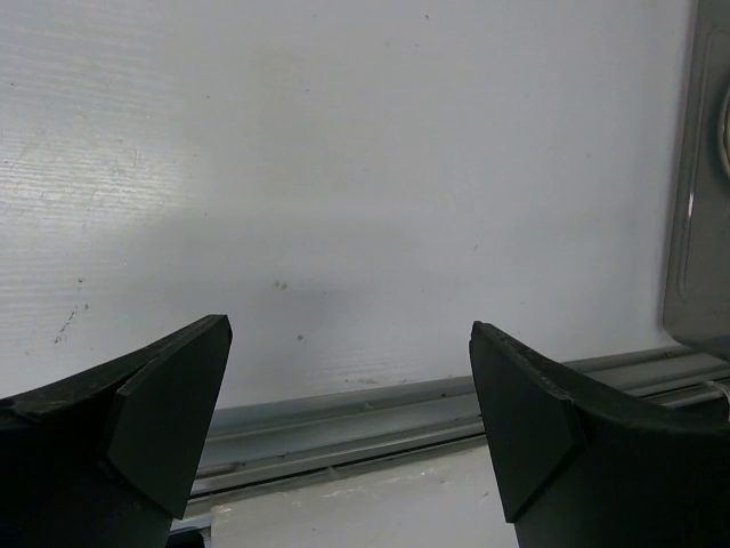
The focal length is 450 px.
How far back from the lens is the spot at (609, 274)? Tell me briefly. The spot at (609, 274) sits 442 mm from the camera.
Between the spot at (63, 525) and the spot at (558, 281), how much farther out is the latter? Use a full sentence. The front-to-back separation from the spot at (63, 525) back to the spot at (558, 281) is 341 mm.
What is the true 3D distance from the spot at (477, 477) to the spot at (63, 525)? Use a full sentence. The distance from the spot at (477, 477) to the spot at (63, 525) is 378 mm.
Could you estimate how far the spot at (477, 477) is from the camera? Use a full sentence. Measured from the camera, the spot at (477, 477) is 393 mm away.
What depth does the camera see the spot at (641, 526) at? Tell me briefly. The depth at the spot at (641, 526) is 61 mm.
How far would I have to move to get from the spot at (371, 266) to the spot at (558, 281) in a straight line? Use a full sentence. The vector from the spot at (371, 266) to the spot at (558, 281) has a length of 193 mm.
